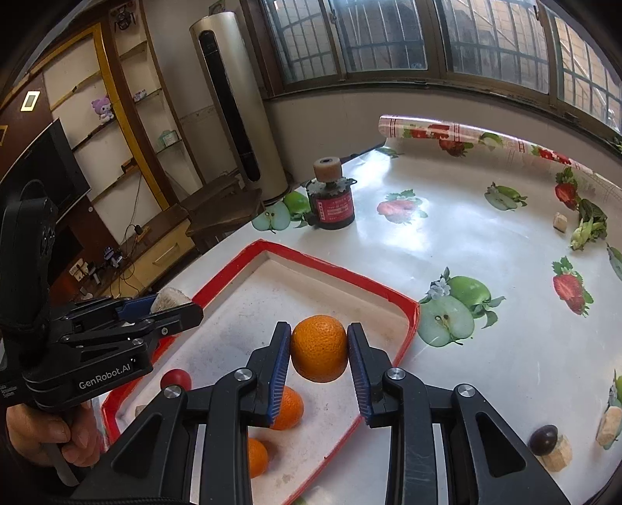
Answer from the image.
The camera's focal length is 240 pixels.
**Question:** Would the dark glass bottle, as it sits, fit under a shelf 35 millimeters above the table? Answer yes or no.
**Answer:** no

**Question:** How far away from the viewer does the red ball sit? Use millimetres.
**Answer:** 179 millimeters

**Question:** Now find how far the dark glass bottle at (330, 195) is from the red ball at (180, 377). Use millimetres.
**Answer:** 258 millimeters

